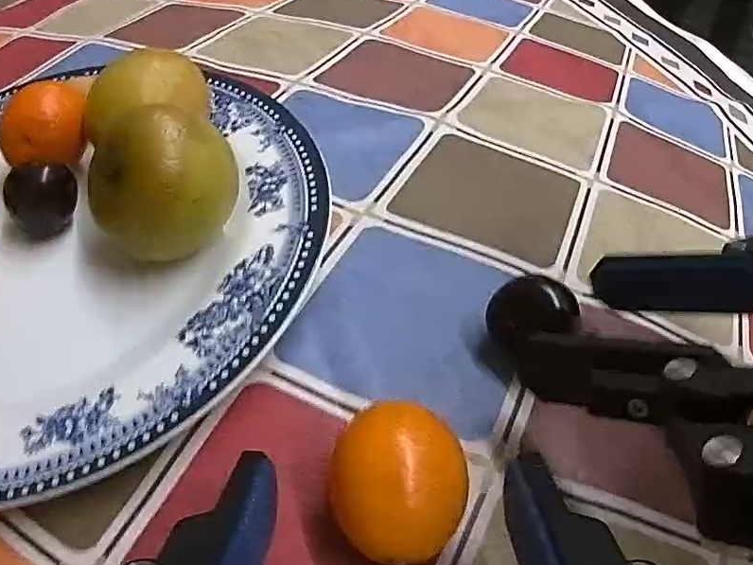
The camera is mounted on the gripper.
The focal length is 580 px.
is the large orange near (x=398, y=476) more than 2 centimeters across yes
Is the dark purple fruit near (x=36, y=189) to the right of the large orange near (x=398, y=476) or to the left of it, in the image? left
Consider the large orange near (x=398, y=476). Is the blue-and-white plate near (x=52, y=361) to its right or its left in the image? left
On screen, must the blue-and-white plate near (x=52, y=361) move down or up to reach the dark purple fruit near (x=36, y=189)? up
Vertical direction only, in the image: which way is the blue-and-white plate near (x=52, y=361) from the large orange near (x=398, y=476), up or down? up
